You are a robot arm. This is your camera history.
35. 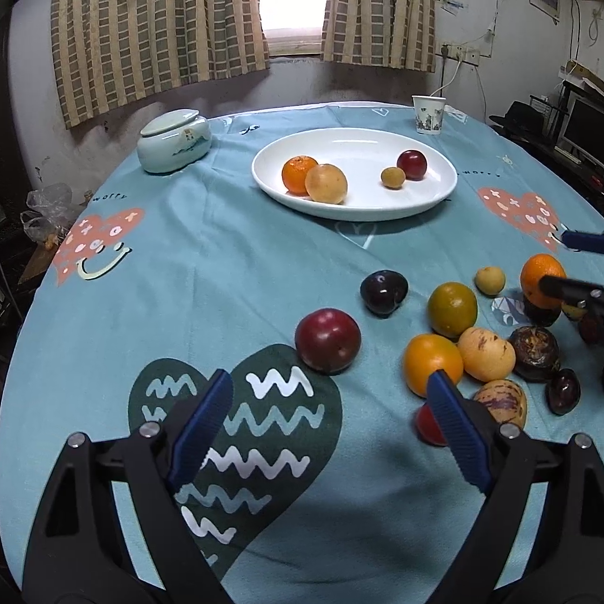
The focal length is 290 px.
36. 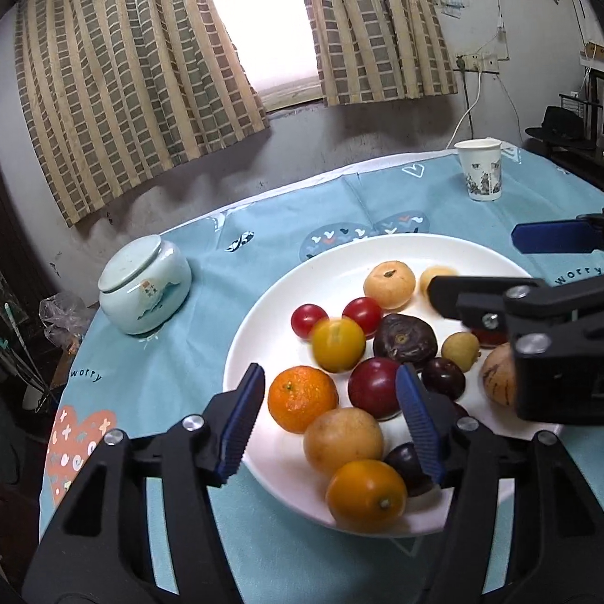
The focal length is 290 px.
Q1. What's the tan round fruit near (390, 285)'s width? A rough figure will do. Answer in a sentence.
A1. I'd say 4 cm.

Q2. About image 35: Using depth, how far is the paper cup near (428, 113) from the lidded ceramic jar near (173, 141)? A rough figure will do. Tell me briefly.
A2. Roughly 47 cm.

